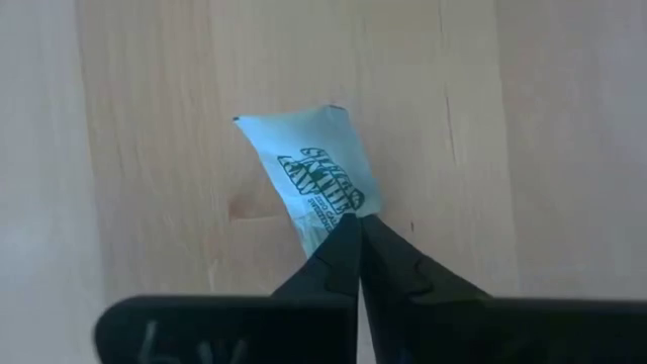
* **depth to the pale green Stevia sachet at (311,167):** 3.6 inches.
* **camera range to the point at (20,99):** 3.6 inches.
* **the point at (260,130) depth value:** 3.5 inches.
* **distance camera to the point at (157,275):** 3.6 inches.
